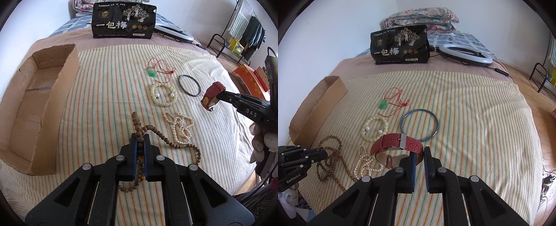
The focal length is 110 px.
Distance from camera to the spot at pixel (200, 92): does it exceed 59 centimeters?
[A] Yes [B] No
B
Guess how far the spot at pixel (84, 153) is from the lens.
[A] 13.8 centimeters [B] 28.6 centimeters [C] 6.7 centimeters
A
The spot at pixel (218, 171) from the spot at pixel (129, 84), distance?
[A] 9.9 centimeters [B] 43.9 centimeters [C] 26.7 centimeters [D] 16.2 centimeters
C
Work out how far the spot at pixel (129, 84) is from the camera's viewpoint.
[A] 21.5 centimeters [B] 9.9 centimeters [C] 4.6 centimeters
A
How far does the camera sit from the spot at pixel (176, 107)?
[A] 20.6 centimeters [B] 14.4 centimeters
A
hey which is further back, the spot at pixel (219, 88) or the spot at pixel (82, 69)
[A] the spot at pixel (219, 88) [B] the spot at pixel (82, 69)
B
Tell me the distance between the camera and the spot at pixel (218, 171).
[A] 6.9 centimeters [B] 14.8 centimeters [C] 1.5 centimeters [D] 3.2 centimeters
B
